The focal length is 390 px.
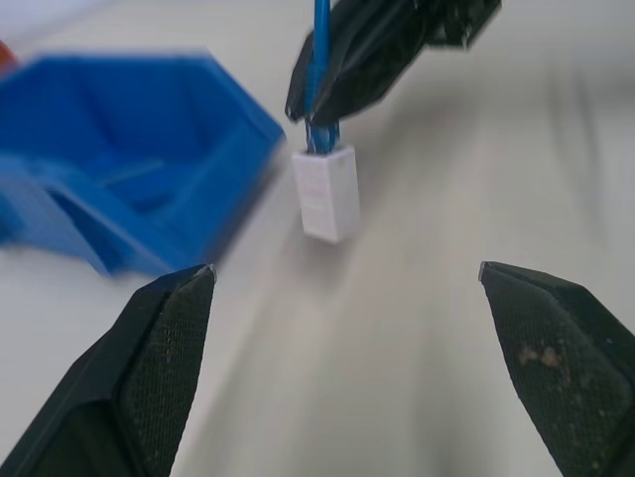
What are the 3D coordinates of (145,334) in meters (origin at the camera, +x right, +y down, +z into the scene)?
(-0.029, 0.016, 0.066)

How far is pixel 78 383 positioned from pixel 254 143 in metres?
0.192

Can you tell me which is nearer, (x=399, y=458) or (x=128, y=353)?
(x=128, y=353)

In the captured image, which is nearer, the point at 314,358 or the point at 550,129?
the point at 314,358

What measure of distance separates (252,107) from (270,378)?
0.511 ft

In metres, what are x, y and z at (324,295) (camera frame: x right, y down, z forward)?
(0.004, 0.029, 0.204)

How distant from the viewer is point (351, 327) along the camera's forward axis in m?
0.189

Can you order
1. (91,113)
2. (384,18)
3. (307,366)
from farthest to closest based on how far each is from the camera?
1. (91,113)
2. (307,366)
3. (384,18)

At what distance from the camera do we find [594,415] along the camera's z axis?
62mm

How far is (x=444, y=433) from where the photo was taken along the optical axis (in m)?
0.140

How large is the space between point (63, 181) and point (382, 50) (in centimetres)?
13.7

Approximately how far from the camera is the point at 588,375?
0.063 meters

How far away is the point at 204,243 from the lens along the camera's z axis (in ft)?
0.632

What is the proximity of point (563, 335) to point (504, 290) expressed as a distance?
2.3cm

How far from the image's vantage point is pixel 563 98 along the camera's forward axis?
30.5 centimetres

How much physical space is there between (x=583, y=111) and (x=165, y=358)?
0.338 meters

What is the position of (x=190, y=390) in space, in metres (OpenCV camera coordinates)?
(-0.027, 0.032, 0.083)

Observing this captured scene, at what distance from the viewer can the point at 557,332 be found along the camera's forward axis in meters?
0.071

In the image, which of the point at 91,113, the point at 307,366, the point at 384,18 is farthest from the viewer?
the point at 91,113

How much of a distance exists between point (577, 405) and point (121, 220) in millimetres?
171

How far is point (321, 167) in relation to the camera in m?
0.161

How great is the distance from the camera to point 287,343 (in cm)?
18.8

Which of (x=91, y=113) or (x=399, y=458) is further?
(x=91, y=113)
